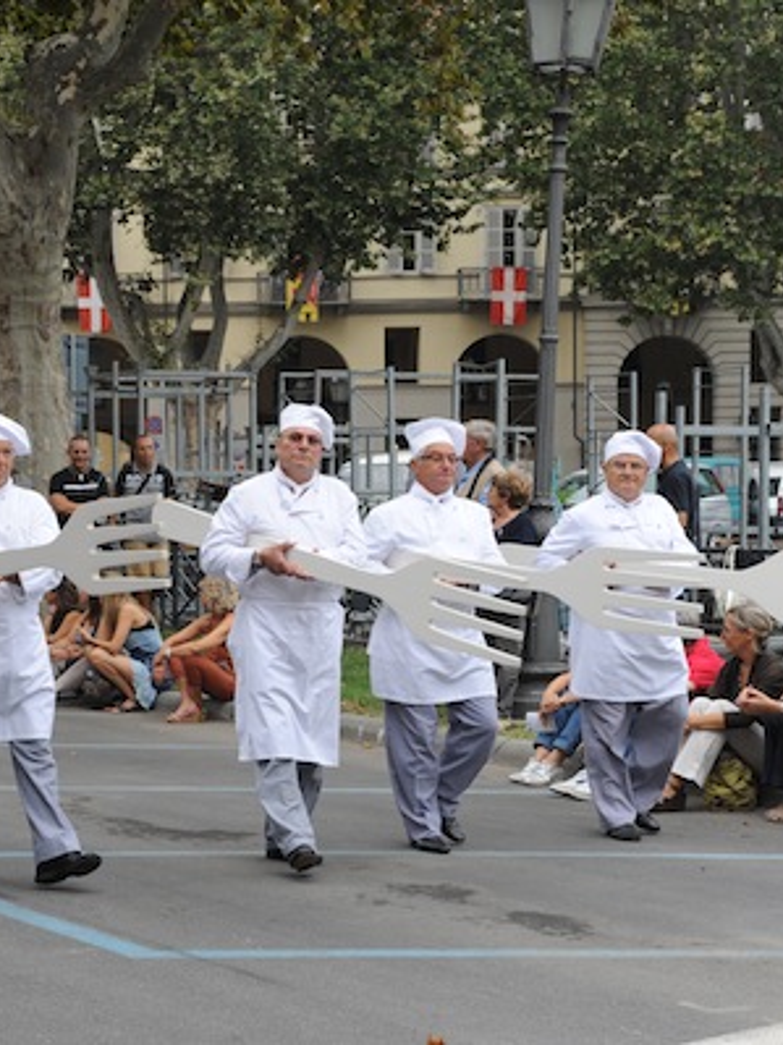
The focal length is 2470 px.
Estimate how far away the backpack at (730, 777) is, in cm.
1258.6
